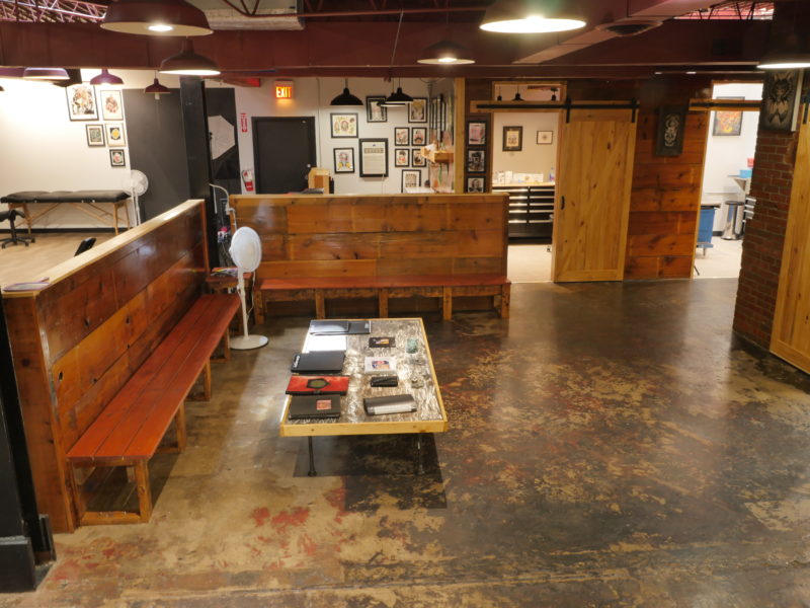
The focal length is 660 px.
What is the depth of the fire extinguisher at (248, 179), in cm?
1221.7
